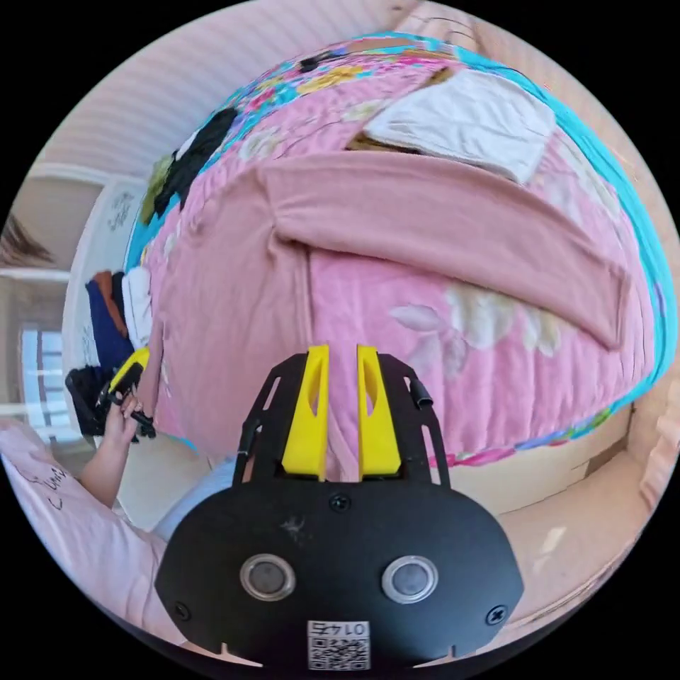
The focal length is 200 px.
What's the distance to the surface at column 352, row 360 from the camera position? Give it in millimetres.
219
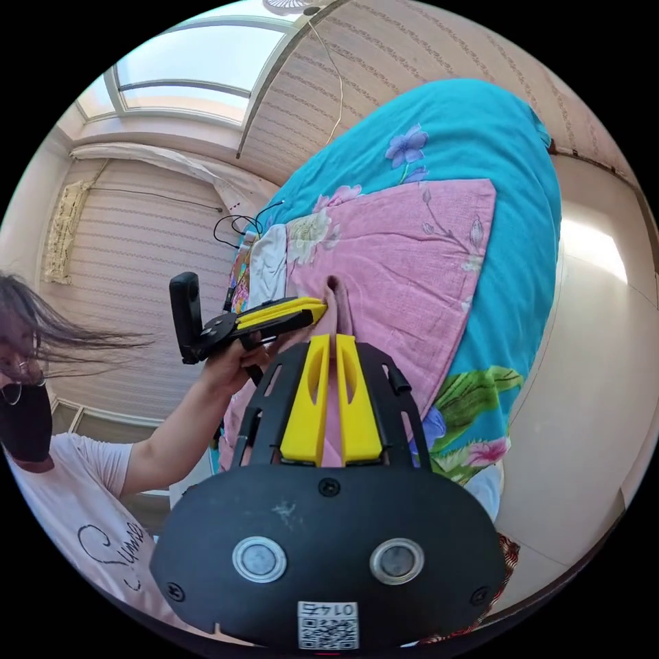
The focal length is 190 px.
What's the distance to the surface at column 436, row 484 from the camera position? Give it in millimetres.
41
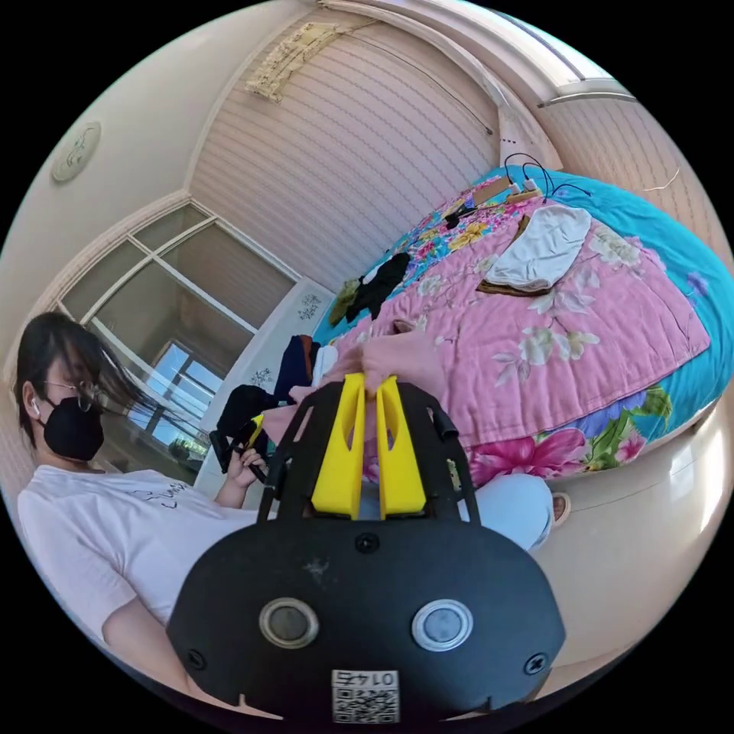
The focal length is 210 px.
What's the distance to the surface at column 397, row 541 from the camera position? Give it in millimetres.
43
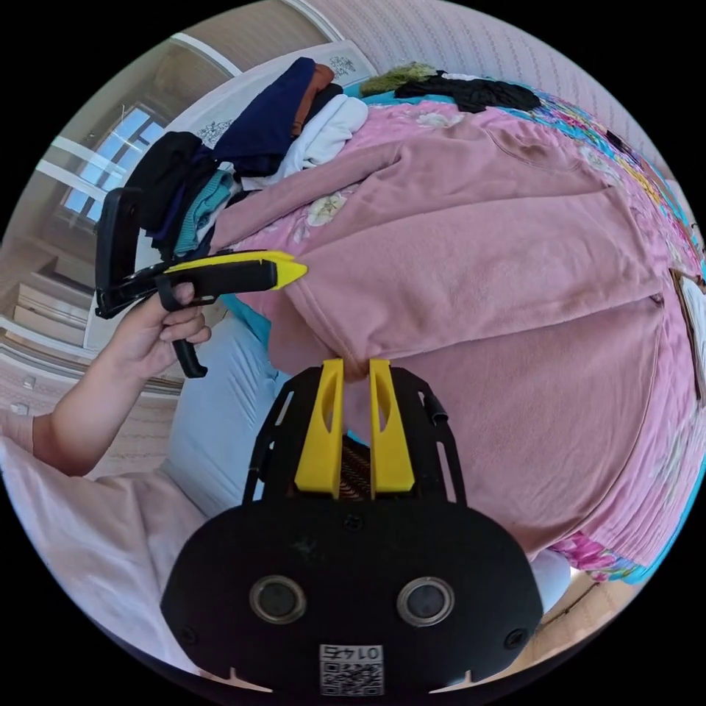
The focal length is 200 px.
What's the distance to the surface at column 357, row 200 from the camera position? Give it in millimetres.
259
